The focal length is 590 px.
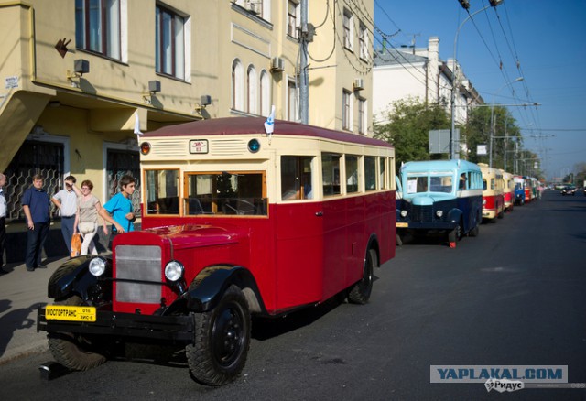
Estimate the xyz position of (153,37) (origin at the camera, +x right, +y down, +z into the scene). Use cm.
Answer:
(-318, -370, 1345)

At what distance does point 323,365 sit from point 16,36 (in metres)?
7.60

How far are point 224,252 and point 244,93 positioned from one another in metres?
12.8

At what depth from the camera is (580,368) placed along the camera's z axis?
564 centimetres

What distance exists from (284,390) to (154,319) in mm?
1272

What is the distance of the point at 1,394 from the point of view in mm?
5066

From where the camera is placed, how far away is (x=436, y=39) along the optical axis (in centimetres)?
4825

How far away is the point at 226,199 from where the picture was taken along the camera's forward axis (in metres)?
6.36

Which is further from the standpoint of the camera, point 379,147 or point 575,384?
point 379,147

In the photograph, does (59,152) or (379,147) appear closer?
(379,147)

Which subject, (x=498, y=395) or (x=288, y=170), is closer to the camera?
(x=498, y=395)

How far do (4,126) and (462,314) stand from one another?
26.0 feet

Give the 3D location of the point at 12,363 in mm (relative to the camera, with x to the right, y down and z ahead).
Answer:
(-2841, 1654, 5977)

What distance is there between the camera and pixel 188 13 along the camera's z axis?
1488cm

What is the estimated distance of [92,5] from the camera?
470 inches

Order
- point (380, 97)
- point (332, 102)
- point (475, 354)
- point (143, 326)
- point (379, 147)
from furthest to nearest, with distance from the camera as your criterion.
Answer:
point (380, 97) → point (332, 102) → point (379, 147) → point (475, 354) → point (143, 326)

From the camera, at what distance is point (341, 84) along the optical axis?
79.0ft

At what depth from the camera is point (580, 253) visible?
48.6ft

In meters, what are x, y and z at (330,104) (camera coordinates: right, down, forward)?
(1.50, -3.77, 23.28)

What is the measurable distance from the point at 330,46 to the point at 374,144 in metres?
15.5

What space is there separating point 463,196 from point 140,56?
407 inches

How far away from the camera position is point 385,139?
31969mm

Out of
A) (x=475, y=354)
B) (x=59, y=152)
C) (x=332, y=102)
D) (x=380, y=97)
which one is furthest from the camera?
(x=380, y=97)
